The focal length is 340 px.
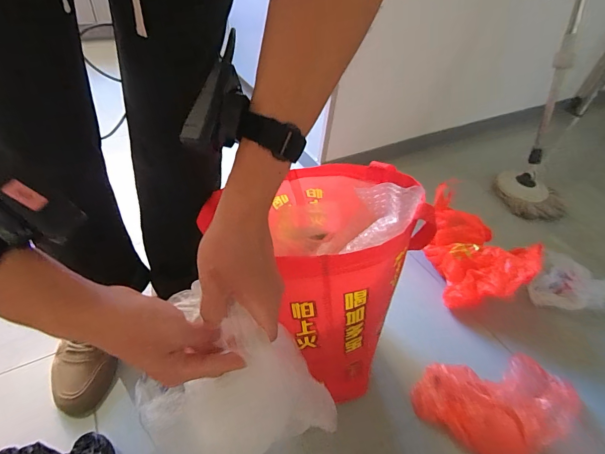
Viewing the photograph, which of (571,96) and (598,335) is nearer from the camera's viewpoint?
(598,335)

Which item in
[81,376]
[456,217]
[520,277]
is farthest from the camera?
[456,217]

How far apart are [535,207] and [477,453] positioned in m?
0.847

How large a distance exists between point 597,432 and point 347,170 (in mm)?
727

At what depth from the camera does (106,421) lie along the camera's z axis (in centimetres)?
56.3

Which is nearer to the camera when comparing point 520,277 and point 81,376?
point 81,376

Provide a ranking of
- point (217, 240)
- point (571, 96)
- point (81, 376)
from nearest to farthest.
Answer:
point (217, 240)
point (81, 376)
point (571, 96)

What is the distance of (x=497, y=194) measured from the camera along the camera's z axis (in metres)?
1.220

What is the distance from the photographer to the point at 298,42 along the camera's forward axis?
0.257 meters

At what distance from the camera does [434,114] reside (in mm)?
1127

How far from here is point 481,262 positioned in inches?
31.55

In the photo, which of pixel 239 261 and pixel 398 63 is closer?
pixel 239 261

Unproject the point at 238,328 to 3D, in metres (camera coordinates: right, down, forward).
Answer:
(-0.058, 0.091, 0.302)

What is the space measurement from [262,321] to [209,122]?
0.552ft

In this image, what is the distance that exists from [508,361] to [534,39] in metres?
1.078

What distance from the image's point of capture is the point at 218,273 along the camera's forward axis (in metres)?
0.269

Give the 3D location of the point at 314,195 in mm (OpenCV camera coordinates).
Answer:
(20, -53, 596)

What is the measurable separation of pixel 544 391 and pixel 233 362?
698mm

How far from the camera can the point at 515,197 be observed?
1188mm

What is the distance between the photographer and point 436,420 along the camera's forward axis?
64.4cm

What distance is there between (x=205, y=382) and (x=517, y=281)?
0.682 metres

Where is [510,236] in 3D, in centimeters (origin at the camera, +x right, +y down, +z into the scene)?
(69.2, 3.5, 117.5)

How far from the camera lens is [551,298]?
90.0 centimetres
